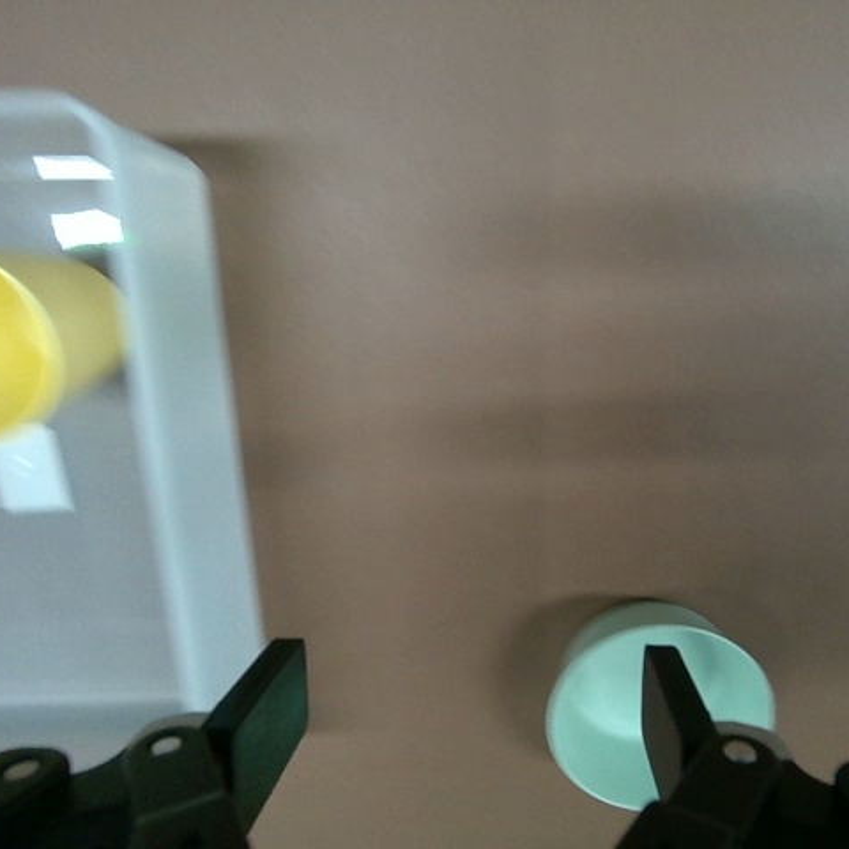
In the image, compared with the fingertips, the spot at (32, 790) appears lower.
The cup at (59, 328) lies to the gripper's left.
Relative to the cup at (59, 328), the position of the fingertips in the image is lower.
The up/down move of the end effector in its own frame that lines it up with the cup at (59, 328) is 3.7 inches up.
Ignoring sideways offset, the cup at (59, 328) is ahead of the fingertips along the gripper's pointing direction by 4.3 inches.
